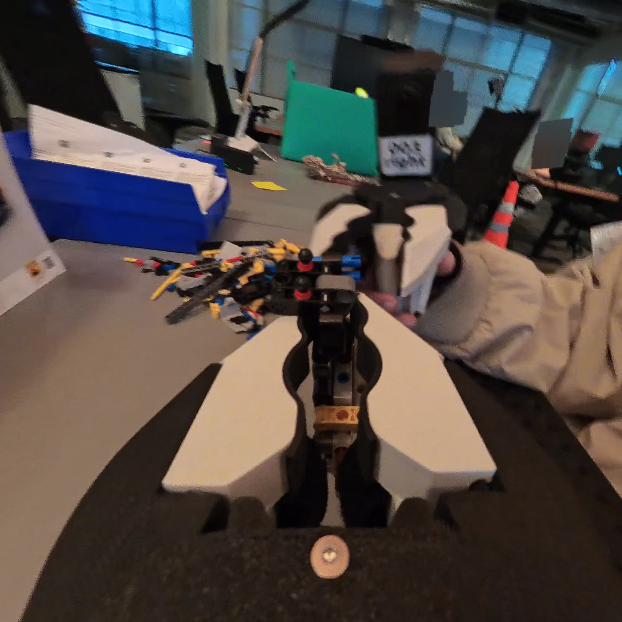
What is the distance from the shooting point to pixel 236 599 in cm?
4.4

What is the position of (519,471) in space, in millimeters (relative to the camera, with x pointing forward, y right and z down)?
(61, 42, 33)

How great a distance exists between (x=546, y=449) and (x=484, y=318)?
133 mm

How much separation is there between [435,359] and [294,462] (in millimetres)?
50

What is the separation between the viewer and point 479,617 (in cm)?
3.9

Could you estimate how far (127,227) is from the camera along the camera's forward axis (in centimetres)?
47.7

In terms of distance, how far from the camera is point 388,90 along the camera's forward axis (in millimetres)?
226

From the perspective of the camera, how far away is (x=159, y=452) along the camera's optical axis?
0.231 feet

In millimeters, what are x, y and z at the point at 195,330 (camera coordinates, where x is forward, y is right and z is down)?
(349, -118, 22)

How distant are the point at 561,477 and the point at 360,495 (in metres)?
0.183

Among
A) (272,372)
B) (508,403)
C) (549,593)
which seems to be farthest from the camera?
(508,403)

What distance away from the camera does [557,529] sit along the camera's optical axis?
5.1 centimetres

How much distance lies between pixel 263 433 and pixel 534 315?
0.336m

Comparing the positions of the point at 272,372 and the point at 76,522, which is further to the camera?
the point at 272,372

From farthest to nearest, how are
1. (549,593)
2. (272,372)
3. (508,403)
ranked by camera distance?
1. (508,403)
2. (272,372)
3. (549,593)

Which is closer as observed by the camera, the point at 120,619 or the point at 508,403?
the point at 120,619

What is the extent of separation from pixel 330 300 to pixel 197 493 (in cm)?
7.4

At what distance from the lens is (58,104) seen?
114.0cm

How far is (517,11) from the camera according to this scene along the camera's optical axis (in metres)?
4.864

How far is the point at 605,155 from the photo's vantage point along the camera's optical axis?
11.913 ft

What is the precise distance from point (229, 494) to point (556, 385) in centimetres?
38.7

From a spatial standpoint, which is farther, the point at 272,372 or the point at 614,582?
the point at 272,372

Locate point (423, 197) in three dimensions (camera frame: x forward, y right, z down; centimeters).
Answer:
(22.8, 8.0, -7.8)
